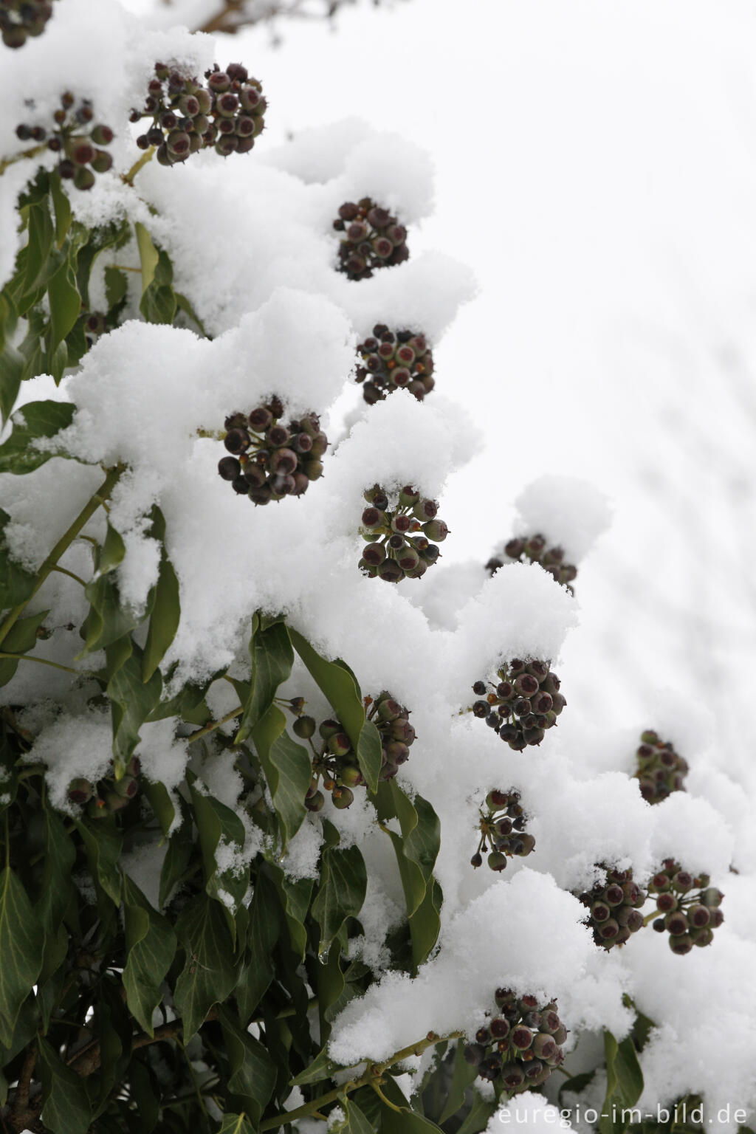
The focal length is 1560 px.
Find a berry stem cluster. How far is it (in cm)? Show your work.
Location: (400, 534)
Edges: (392, 582), (408, 484)
Size in the image = √((408 − 392)² + (582 − 484)²) = 99 px
Physical size ≈ 3.8 cm
Distance from the camera = focal length × physical size / size in the image = 1560 × 3.8 / 99 = 59.9 cm
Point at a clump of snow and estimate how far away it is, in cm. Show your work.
Location: (489, 970)
Edges: (334, 1026), (592, 940)
Size in the image = √((592 − 334)² + (1026 − 940)²) = 272 px
Physical size ≈ 11.4 cm
Distance from the camera = focal length × physical size / size in the image = 1560 × 11.4 / 272 = 65.4 cm
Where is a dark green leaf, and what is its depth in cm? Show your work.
Location: (144, 954)
Edges: (127, 875), (148, 1034)
Size in the image = √((148 − 127)² + (1034 − 875)²) = 160 px
Physical size ≈ 6.2 cm
Distance from the camera = focal length × physical size / size in the image = 1560 × 6.2 / 160 = 60.5 cm
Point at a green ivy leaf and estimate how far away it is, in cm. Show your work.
Location: (414, 862)
Edges: (393, 780), (425, 957)
Size in the image = √((425 − 393)² + (957 − 780)²) = 180 px
Physical size ≈ 7.3 cm
Distance from the camera = focal length × physical size / size in the image = 1560 × 7.3 / 180 = 63.3 cm
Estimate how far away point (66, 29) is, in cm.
57.0
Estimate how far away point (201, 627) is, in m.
0.584
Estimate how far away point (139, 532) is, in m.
0.561
